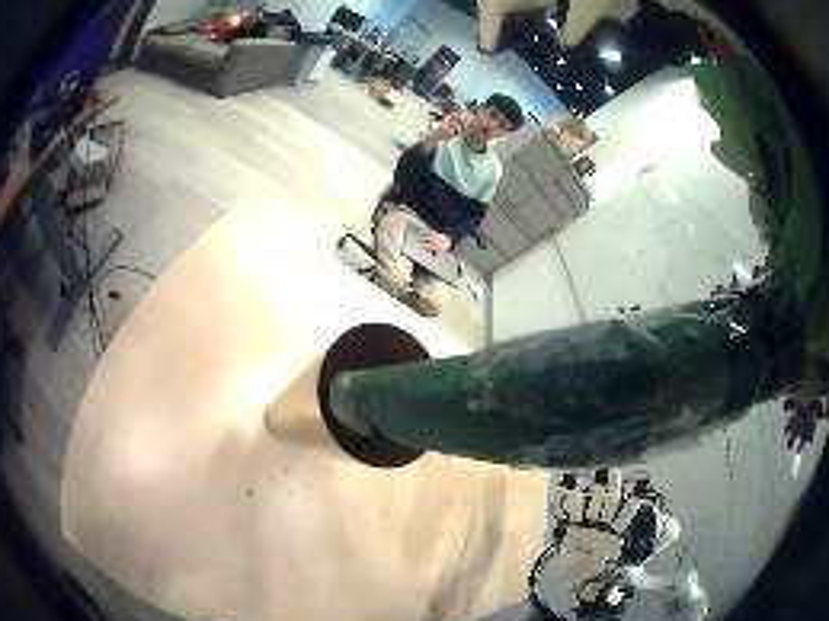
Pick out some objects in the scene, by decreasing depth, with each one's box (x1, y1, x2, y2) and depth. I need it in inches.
gray cabinet: [458, 128, 589, 275]; 68.3 in
silver laptop: [400, 224, 458, 285]; 41.6 in

